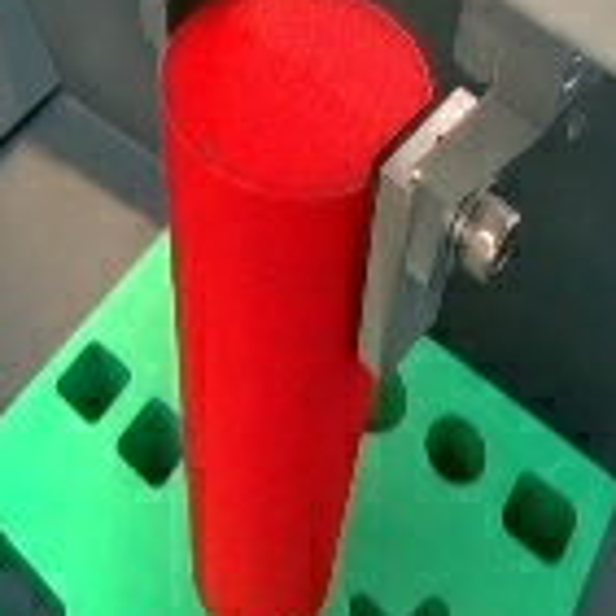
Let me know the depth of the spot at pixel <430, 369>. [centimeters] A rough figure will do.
Somewhere near 32 cm.
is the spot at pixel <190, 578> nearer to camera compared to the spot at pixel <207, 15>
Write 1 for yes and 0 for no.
0
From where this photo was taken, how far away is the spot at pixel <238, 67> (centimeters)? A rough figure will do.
Looks like 13 cm.
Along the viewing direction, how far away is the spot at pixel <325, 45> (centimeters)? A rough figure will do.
14 cm.
